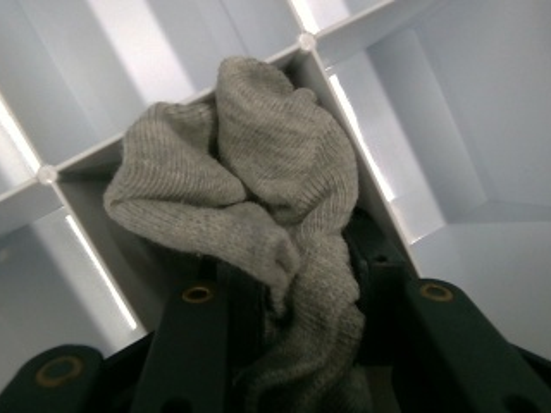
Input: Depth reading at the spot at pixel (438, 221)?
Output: 0.142 m.
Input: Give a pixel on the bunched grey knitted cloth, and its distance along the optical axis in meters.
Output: (243, 198), 0.072 m
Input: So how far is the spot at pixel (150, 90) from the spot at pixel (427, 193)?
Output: 0.105 m.
